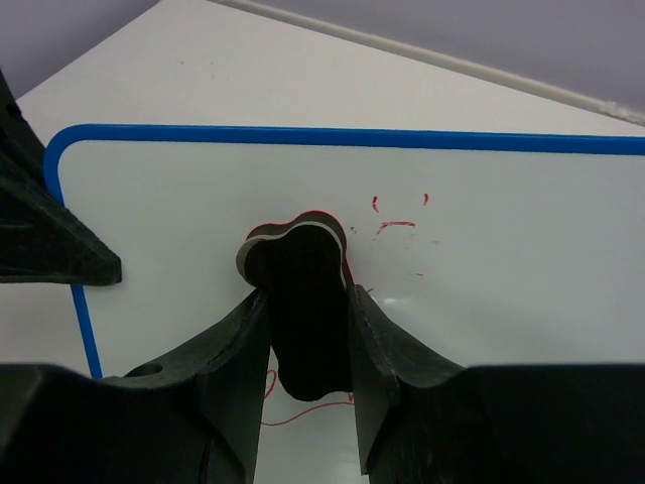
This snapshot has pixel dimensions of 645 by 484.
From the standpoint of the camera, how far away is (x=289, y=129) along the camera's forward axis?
14.4 centimetres

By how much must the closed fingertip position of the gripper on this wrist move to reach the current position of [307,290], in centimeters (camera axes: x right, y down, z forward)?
(-0.1, -0.3, -0.9)

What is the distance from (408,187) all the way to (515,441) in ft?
0.407

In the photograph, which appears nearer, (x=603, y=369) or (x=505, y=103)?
(x=603, y=369)

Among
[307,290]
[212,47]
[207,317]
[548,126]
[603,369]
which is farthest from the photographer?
[212,47]

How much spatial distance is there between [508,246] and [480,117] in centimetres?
30.5

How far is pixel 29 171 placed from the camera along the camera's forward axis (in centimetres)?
15.8

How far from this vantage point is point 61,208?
0.516 feet

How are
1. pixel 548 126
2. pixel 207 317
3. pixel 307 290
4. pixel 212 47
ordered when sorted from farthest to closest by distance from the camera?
1. pixel 212 47
2. pixel 548 126
3. pixel 207 317
4. pixel 307 290

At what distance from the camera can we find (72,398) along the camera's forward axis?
0.038 metres

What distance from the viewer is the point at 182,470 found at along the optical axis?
0.064 m

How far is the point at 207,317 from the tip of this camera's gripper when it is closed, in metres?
0.052

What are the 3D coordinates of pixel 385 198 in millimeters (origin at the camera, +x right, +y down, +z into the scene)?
(23, -18, 150)

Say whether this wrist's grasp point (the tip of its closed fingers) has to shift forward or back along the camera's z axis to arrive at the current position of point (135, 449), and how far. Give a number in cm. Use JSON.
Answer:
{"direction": "back", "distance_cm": 9.8}

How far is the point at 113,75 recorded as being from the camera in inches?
18.75

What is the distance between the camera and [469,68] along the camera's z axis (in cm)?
46.6

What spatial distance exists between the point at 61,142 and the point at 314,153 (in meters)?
0.098

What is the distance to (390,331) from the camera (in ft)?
0.325

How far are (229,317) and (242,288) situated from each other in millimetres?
55

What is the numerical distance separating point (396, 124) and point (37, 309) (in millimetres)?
360

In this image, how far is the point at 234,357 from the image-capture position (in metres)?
0.088

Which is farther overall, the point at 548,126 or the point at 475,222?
the point at 548,126

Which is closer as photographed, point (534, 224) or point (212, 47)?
point (534, 224)

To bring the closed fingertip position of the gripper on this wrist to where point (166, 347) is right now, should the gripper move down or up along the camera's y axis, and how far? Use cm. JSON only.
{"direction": "down", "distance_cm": 2.7}

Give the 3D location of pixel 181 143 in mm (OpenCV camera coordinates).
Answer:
(-53, -38, 148)

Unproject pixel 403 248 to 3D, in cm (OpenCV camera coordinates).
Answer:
(3.1, 0.1, 15.6)

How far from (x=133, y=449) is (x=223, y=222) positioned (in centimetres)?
11.4
